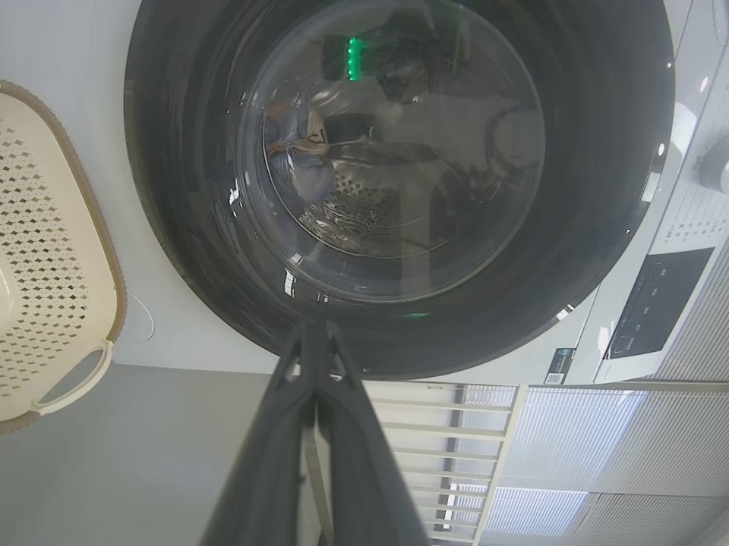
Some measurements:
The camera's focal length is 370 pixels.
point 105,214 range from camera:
417 millimetres
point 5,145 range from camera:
342 millimetres
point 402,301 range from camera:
423 millimetres
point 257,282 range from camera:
409 millimetres
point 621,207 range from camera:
333 millimetres
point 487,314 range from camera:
408 millimetres
